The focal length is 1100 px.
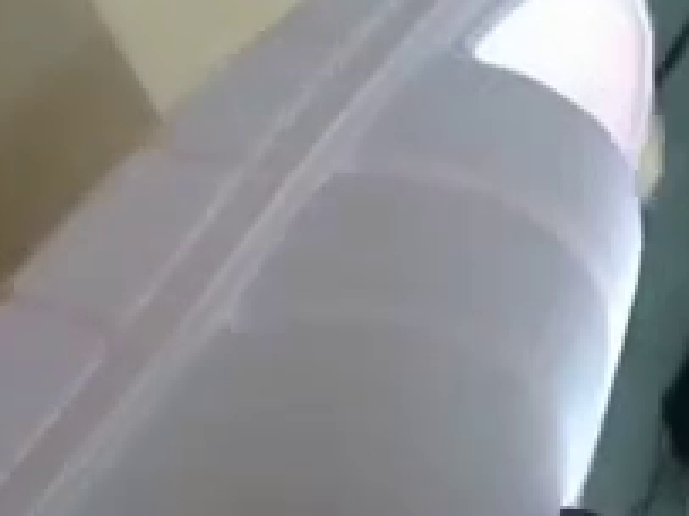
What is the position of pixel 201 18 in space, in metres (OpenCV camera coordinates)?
(-0.051, -0.087, 0.425)

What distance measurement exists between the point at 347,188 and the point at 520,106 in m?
0.028

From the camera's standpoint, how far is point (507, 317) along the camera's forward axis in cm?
11.1

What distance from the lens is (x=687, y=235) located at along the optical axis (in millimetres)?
3551

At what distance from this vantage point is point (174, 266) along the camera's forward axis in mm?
116

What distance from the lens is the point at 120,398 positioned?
4.18 inches

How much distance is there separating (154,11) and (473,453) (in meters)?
0.332

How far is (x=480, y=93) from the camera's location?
0.447 feet

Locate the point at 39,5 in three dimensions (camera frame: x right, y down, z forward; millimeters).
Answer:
(-46, -38, 177)

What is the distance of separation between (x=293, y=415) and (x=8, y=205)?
88 mm

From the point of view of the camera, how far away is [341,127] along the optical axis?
0.128m

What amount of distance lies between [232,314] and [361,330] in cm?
1.4

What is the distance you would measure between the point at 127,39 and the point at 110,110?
214 millimetres

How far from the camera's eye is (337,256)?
4.56 inches

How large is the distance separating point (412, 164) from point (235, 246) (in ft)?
0.073

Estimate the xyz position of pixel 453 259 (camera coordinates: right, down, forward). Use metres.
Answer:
(0.011, 0.000, 0.115)

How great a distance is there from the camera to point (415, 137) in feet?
0.422

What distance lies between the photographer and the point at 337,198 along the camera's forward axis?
0.122 m
